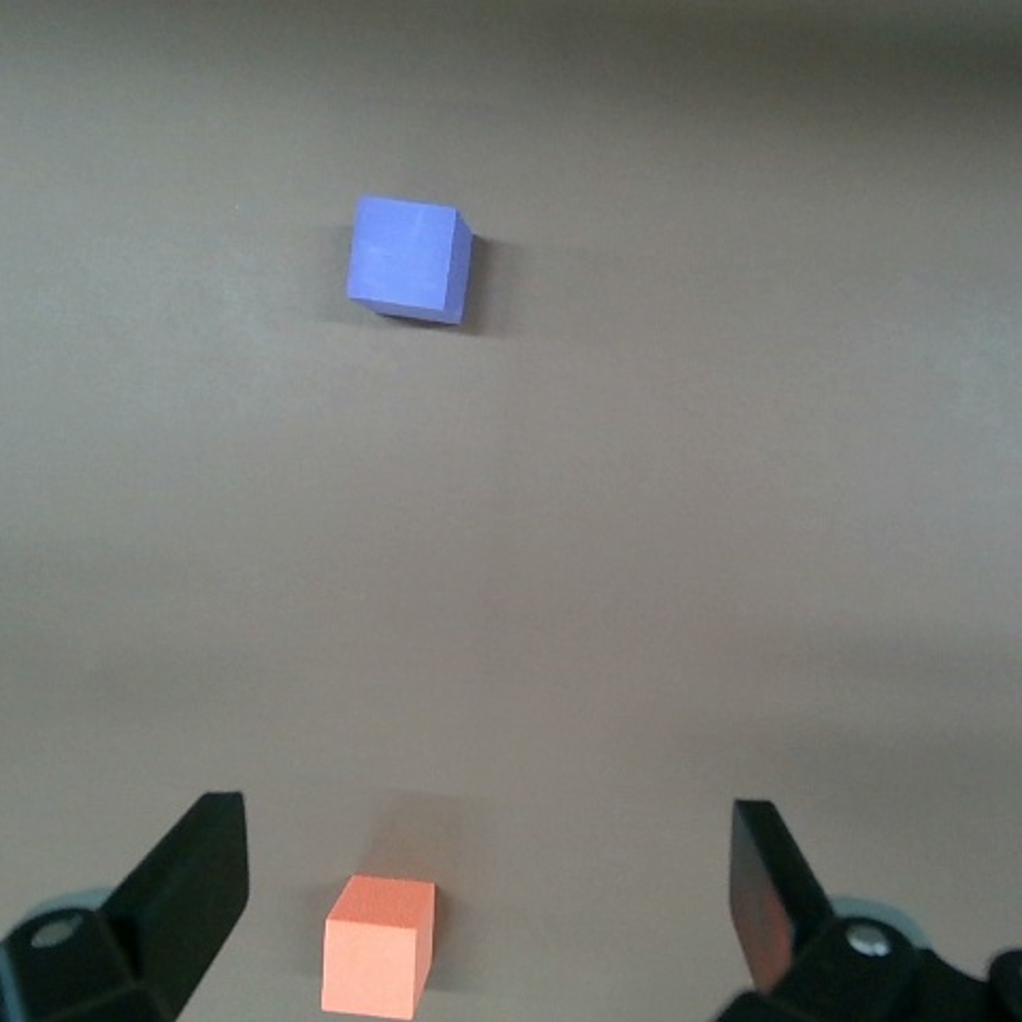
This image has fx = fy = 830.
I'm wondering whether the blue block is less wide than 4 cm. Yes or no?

No.

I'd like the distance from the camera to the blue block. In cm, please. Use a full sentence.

Looking through the camera, the blue block is about 48.2 cm away.

